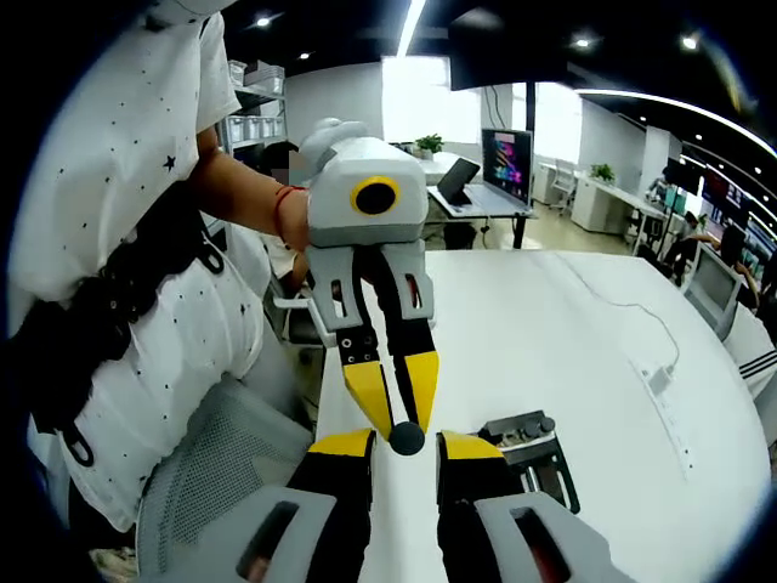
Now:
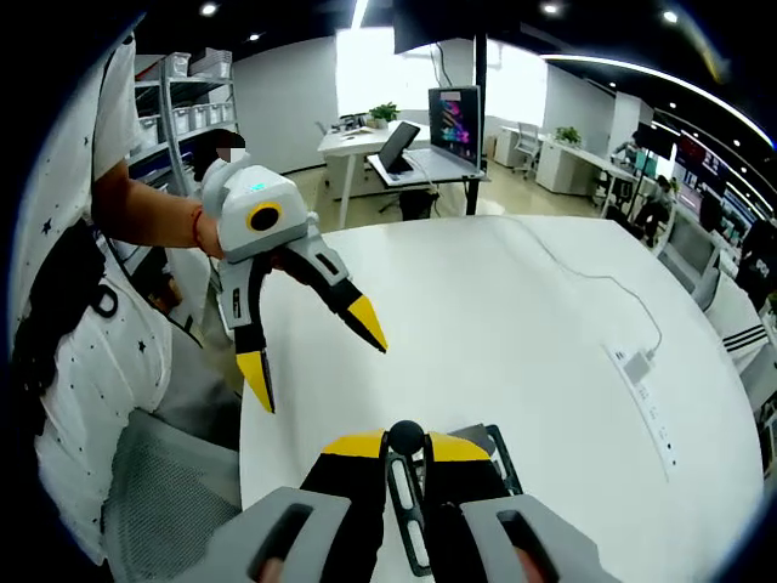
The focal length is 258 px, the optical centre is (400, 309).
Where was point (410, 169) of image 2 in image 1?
[470, 203]
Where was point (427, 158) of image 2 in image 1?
[483, 194]
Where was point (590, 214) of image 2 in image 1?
[622, 252]
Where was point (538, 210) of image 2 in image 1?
[573, 247]
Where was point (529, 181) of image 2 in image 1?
[565, 219]
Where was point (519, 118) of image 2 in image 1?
[555, 154]
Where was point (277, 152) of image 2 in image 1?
hidden
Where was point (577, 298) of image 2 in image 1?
[608, 322]
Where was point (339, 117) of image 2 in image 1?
hidden
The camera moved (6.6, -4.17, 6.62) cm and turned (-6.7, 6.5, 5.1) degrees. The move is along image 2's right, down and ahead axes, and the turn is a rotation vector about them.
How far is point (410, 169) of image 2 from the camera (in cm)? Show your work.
Match in image 1: (470, 203)
Lens distortion: too large to triangulate
Depth by eye: about 62.3 cm
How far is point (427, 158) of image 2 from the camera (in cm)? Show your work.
Match in image 1: (483, 194)
Lens distortion: too large to triangulate
Depth by eye: about 70.6 cm
